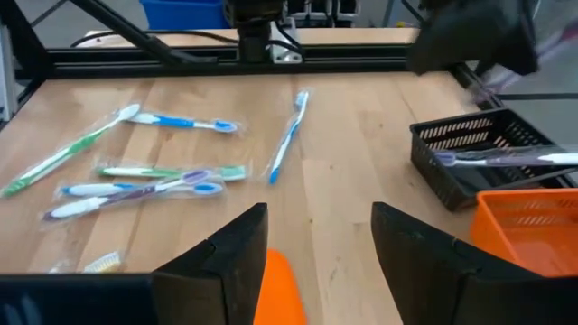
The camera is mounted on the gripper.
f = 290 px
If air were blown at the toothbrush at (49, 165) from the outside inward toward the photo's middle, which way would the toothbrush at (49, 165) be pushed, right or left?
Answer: Right
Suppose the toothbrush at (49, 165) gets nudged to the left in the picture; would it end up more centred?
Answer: No
